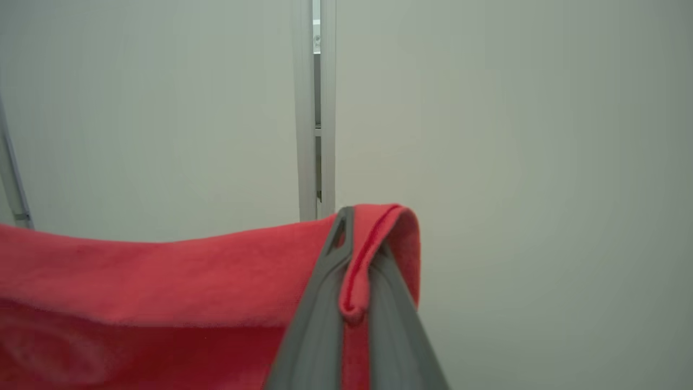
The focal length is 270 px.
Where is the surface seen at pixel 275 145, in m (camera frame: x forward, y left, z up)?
(0.603, 0.156, 0.108)

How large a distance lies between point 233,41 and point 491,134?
56.0 centimetres

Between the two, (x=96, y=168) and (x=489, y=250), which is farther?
(x=96, y=168)

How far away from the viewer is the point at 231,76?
0.592 meters

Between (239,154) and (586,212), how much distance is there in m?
0.717

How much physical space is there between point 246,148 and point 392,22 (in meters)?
0.406

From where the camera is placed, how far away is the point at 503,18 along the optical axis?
0.443 metres

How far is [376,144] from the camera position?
1.782 feet

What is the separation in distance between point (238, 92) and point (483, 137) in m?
0.520

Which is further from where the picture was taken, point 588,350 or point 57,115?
point 57,115

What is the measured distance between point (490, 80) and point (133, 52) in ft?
2.661

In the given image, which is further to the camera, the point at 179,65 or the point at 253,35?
the point at 179,65

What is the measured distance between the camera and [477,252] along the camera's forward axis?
53.2 centimetres

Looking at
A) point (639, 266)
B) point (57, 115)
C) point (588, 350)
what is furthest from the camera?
point (57, 115)

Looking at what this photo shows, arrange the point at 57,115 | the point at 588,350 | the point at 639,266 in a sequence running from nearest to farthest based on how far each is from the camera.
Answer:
the point at 639,266, the point at 588,350, the point at 57,115

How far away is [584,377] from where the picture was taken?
521 mm

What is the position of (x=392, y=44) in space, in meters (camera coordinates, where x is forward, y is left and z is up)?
(0.496, -0.088, 0.278)

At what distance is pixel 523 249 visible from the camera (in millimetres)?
507

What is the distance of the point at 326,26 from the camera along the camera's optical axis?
1.674 ft

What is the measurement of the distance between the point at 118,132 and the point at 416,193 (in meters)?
0.756

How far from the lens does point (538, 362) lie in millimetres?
542

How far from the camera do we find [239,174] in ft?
2.120

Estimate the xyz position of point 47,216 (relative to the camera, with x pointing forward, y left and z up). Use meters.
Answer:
(0.693, 0.816, -0.066)
